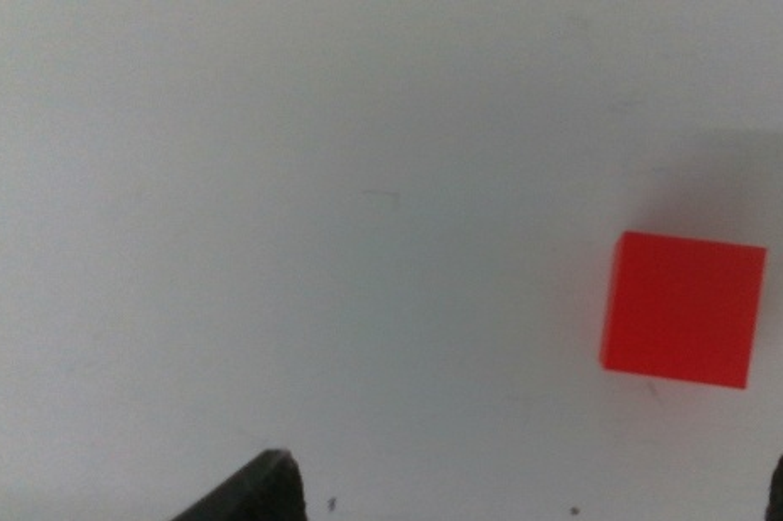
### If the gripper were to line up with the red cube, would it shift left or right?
Right

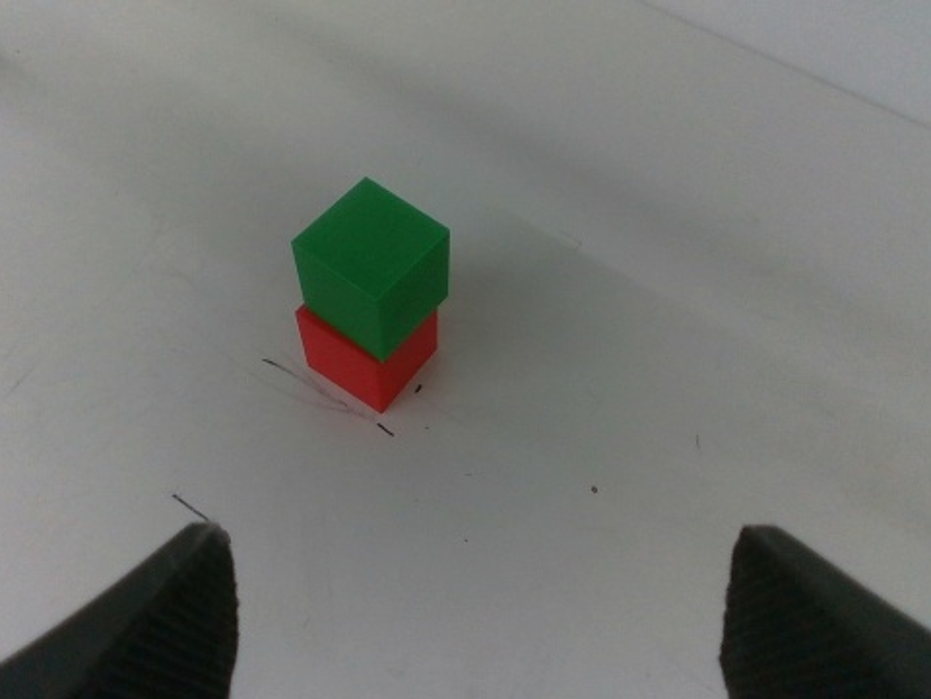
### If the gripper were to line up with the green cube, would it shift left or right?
Left

